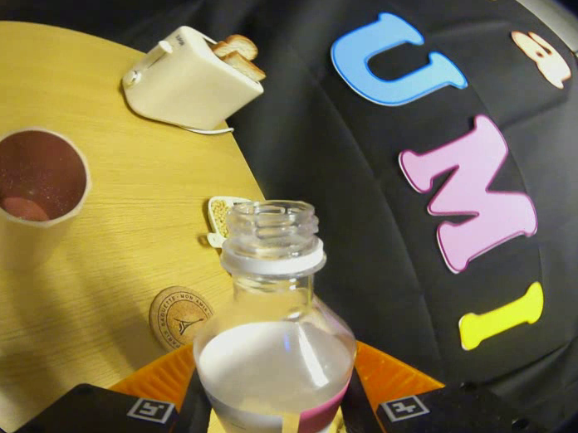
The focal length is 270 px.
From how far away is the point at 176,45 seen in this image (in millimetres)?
286

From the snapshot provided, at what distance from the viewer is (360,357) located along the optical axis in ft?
0.366

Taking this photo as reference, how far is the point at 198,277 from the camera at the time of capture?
0.301 metres

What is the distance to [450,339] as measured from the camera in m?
0.595

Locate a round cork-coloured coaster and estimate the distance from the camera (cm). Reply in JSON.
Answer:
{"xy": [179, 317], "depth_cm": 24.0}

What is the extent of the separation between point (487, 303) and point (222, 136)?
0.849 meters

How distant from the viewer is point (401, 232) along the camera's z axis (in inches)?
24.03

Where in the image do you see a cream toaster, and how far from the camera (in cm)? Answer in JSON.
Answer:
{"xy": [189, 79], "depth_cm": 32.2}

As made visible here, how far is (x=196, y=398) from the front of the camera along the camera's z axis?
0.254 feet

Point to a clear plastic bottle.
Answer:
(272, 332)

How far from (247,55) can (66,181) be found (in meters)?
0.389

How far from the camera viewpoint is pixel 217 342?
0.091 meters

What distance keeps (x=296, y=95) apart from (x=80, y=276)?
648 millimetres

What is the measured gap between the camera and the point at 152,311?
0.220 m

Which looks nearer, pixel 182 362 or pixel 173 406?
pixel 173 406

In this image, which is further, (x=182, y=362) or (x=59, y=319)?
(x=59, y=319)

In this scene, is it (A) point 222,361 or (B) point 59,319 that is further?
(B) point 59,319

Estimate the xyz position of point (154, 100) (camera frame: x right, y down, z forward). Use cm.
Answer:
(-20.0, -20.2, 33.8)

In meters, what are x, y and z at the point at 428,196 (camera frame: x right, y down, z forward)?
(0.327, -0.057, 0.580)

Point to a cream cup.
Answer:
[27,199]

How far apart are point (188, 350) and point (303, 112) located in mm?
652
